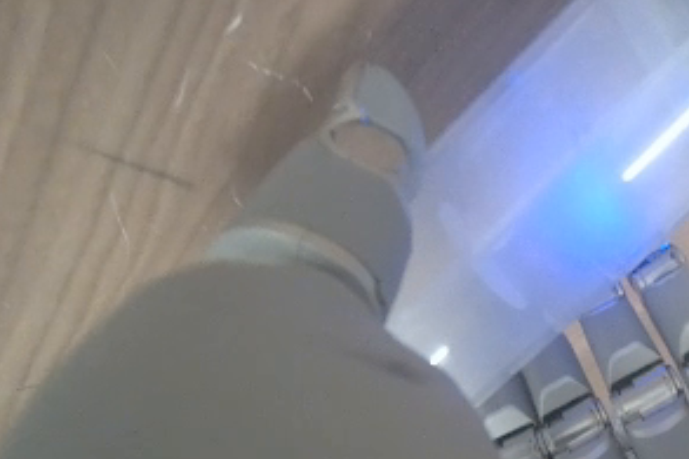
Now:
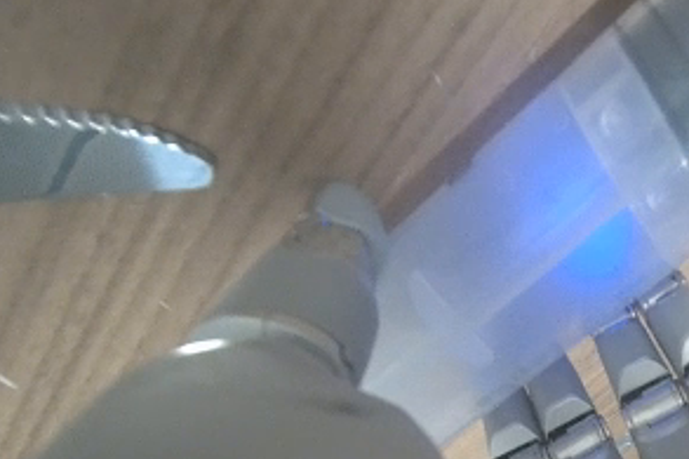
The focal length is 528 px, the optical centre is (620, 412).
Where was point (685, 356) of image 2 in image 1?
moved
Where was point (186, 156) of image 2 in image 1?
out of view
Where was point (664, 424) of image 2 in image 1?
moved
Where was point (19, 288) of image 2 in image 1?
out of view
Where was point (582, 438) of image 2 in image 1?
moved
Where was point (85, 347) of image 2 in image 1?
out of view
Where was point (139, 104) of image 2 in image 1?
out of view
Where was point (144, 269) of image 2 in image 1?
out of view
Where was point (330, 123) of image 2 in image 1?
out of view
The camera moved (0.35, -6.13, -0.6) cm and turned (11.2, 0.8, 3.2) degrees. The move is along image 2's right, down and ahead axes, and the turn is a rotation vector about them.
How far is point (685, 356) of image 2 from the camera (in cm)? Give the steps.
Match in image 1: it moved, so can't triangulate
Depth by eye ≈ 11.2 cm
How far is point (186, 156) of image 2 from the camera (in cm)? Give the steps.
Match in image 1: out of view, so can't triangulate
Depth by eye ≈ 10.9 cm
